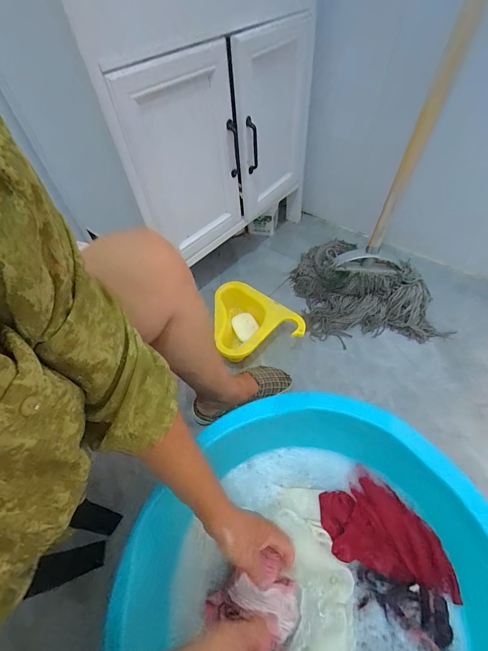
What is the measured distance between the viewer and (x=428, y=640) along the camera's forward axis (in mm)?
389

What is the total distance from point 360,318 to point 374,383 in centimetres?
17.9

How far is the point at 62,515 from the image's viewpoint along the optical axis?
0.25 meters

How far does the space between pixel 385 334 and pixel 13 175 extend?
79.8cm

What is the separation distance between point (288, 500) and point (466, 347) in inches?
23.19

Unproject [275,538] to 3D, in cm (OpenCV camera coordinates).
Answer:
(4.1, 27.6, 39.7)

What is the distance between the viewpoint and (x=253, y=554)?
0.37m

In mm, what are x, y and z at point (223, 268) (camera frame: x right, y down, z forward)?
(-68, -192, 1026)

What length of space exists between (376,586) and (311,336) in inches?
19.70

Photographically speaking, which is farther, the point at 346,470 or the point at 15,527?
the point at 346,470

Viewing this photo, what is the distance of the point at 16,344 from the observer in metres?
0.20

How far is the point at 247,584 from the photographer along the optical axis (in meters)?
0.42

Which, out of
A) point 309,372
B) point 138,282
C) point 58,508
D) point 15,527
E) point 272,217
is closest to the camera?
point 15,527

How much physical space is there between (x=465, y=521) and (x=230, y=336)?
0.58m

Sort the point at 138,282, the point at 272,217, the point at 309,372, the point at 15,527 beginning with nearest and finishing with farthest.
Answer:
the point at 15,527
the point at 138,282
the point at 309,372
the point at 272,217

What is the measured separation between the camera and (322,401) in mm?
463

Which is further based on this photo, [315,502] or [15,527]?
[315,502]

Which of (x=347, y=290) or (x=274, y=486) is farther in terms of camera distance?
(x=347, y=290)

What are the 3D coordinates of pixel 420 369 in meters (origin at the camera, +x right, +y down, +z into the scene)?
(0.408, 0.101, 0.709)

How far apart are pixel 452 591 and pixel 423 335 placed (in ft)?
1.71

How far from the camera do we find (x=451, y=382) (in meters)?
0.69

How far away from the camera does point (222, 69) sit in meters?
0.57

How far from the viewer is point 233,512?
0.38 m
